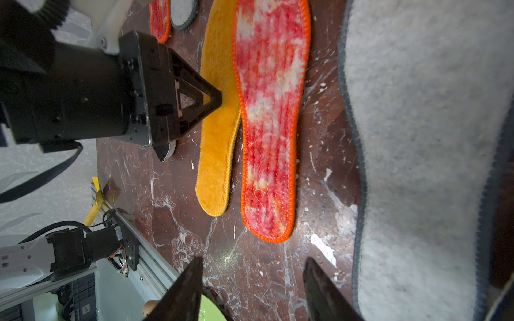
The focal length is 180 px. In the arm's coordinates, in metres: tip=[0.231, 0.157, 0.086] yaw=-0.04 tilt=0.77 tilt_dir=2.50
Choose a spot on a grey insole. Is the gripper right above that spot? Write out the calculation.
Grey insole: at (417, 139)
Spot straight below the gripper: (308, 219)
Error right in the image: about 0.067 m
Error up in the image: about 0.063 m
Image right, in the arm's axes = (cos(yaw), sin(yaw)) = (cos(-0.04), sin(-0.04)) = (0.999, -0.040)
Image up, in the arm's axes = (-sin(yaw), cos(yaw)) = (0.040, 0.999)
Move = error right * image right + error up * image up = 0.067 * (0.999, -0.040) + 0.063 * (0.040, 0.999) = (0.069, 0.060) m
Goal = tip + move = (0.231, 0.157) + (0.069, 0.060) = (0.300, 0.217) m
Length of the move = sqrt(0.069^2 + 0.060^2) = 0.091 m
Lined up (within 0.02 m)? 0.091 >= 0.02, so no
